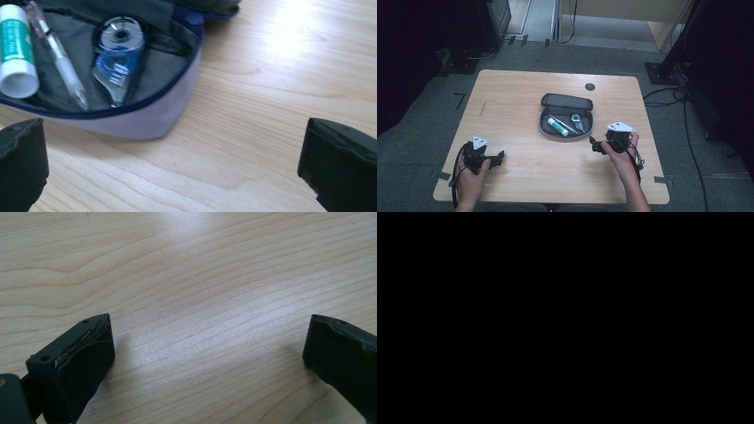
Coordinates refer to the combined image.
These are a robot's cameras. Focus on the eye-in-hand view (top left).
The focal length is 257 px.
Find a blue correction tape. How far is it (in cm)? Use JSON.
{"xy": [119, 58], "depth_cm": 19.6}
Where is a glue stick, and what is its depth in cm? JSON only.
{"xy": [15, 49], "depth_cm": 18.7}
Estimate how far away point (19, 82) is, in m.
0.18
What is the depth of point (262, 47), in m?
0.23
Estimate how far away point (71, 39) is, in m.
0.23
